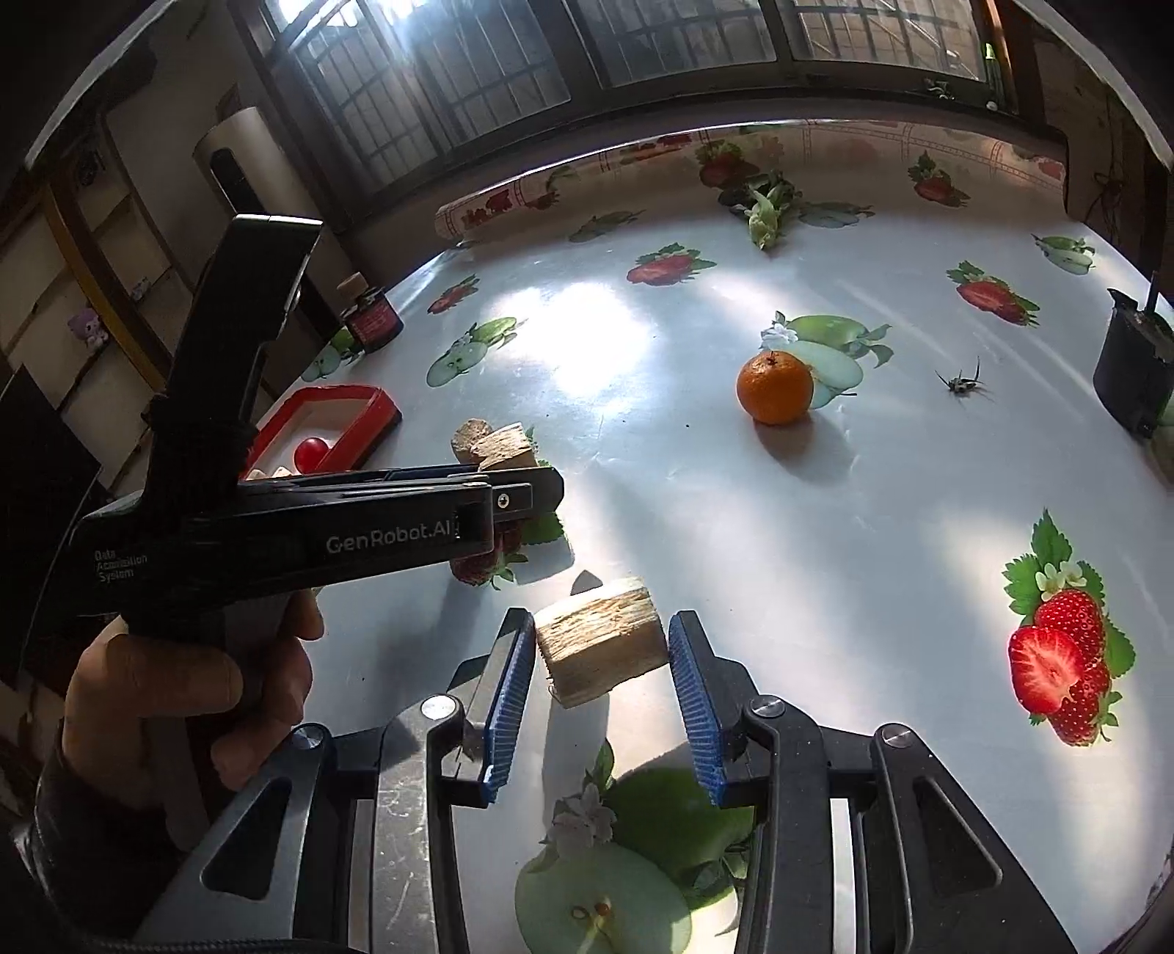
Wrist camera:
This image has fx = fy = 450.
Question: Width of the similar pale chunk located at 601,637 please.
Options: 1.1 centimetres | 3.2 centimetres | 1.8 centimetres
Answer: 3.2 centimetres

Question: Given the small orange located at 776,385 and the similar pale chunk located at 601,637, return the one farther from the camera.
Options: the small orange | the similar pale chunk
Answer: the small orange

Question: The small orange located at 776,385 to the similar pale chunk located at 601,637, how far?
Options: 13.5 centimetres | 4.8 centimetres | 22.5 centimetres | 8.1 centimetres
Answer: 13.5 centimetres

